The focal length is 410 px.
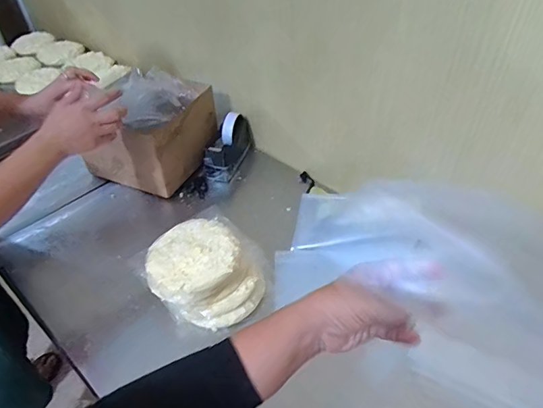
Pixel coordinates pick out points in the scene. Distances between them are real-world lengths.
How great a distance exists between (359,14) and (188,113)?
38.6 cm

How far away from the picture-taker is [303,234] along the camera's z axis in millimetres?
801

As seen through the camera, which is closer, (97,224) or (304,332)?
(304,332)

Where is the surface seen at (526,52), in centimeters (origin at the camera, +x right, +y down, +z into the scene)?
(32.7, -19.4, 52.3)

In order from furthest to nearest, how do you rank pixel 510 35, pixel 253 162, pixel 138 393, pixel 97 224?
1. pixel 253 162
2. pixel 97 224
3. pixel 510 35
4. pixel 138 393

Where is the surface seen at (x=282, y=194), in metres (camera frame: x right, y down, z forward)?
(0.025, -0.021, 0.898)

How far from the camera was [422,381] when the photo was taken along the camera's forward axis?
1.980ft

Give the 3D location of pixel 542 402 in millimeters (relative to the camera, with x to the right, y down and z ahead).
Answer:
(384, 280, 578)

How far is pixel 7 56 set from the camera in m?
1.338

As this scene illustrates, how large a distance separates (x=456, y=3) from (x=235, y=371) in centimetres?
53.6

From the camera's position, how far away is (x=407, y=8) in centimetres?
59.6

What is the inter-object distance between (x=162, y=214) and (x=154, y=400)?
0.546 meters

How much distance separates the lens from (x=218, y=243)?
66.9 cm

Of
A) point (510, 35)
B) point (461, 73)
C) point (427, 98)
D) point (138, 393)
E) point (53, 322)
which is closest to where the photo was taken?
point (138, 393)

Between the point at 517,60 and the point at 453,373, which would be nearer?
the point at 517,60

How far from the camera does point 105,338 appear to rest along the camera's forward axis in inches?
32.77

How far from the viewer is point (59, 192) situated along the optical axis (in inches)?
34.95

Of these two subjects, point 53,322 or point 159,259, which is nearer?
point 159,259

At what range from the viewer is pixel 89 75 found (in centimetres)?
77.7

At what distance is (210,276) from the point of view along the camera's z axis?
24.41 inches

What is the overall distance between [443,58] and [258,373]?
20.14 inches

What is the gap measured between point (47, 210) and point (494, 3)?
35.13 inches

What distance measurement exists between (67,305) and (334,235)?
0.527 meters
